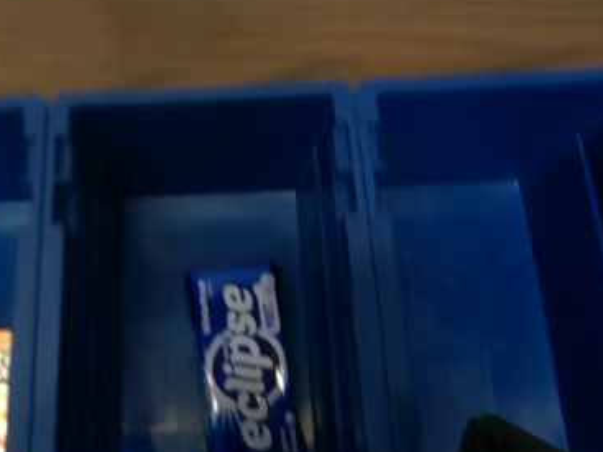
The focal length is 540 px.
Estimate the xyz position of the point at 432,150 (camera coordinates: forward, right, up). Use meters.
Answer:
(0.222, 0.050, 0.029)

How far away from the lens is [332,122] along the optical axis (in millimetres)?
178

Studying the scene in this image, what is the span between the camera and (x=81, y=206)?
0.549 ft

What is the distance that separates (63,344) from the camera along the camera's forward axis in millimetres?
143

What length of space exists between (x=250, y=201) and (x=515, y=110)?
106mm

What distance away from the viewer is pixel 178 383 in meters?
0.213

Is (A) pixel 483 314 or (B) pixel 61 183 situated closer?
(B) pixel 61 183

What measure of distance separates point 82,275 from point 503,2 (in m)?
0.252

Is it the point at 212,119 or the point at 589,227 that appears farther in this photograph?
the point at 589,227

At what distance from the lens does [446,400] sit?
225mm

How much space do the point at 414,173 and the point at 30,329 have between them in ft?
0.542

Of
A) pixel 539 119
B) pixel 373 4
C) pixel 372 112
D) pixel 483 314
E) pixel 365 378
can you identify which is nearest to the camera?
pixel 365 378

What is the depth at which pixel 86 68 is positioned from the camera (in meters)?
0.258

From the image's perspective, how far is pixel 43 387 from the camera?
0.136m

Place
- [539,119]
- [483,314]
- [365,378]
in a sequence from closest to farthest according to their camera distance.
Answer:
[365,378], [539,119], [483,314]

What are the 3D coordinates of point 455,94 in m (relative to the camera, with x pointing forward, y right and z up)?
(0.188, 0.049, 0.043)

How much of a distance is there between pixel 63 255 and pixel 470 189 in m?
0.179

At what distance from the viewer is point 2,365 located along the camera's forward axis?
0.617 ft

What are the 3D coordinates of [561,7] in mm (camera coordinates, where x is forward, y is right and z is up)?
(300, 128, 110)

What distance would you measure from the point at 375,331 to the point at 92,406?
0.094m

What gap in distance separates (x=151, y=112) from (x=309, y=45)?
0.125 m

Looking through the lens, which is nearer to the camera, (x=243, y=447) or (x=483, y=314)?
(x=243, y=447)

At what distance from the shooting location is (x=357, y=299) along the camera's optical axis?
15.6cm
